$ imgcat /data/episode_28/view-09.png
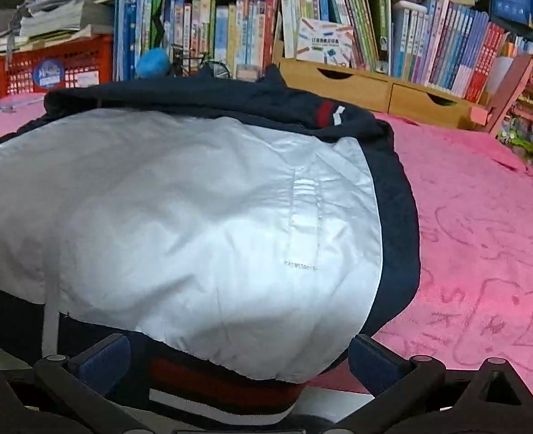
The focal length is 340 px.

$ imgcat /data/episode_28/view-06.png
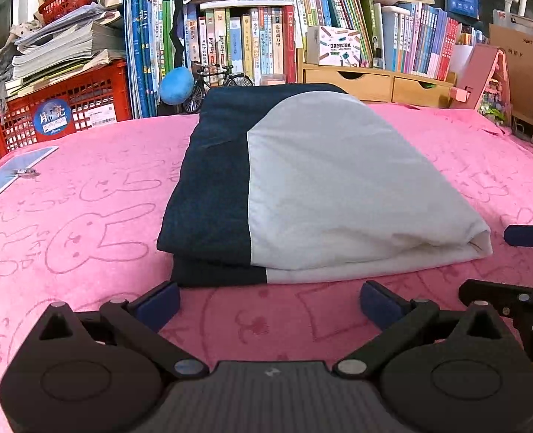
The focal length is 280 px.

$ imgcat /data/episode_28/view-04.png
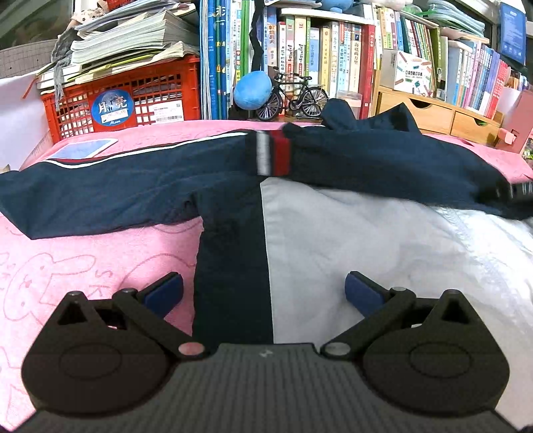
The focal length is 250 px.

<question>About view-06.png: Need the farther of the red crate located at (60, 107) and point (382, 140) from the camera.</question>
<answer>the red crate located at (60, 107)</answer>
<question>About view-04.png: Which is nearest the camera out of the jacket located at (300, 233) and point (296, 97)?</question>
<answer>the jacket located at (300, 233)</answer>
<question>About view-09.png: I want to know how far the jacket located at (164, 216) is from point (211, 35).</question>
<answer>630 millimeters</answer>
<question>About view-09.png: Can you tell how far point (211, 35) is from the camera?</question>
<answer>671 millimeters</answer>
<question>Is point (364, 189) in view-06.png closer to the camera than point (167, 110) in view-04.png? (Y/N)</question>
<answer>Y</answer>
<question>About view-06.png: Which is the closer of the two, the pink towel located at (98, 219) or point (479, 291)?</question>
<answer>point (479, 291)</answer>
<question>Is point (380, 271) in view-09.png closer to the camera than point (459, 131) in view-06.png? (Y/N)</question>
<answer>Y</answer>
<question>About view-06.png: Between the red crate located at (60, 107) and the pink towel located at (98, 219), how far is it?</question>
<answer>407 millimeters</answer>
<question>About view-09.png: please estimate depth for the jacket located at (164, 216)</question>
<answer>188 millimeters</answer>
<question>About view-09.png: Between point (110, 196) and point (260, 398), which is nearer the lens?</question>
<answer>point (260, 398)</answer>
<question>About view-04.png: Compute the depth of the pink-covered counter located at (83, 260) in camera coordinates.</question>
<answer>156 millimeters</answer>
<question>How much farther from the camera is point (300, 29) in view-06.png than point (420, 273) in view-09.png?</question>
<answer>351 millimeters</answer>
